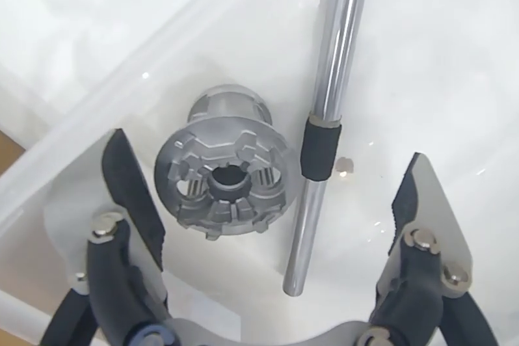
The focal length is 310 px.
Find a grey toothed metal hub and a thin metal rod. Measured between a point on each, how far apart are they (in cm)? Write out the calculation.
Grey toothed metal hub: at (226, 173), depth ~ 11.6 cm
Thin metal rod: at (344, 8), depth ~ 13.7 cm
Gap in the image plane ~ 8.8 cm
Depth gap = 13.7 - 11.6 = 2.1 cm
Total distance = sqrt(gap in the image plane**2 + depth gap**2) = sqrt(8.8**2 + 2.1**2) = 9.0 cm
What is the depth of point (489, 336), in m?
0.072
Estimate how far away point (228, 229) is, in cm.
12.1
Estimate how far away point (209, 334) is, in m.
0.064
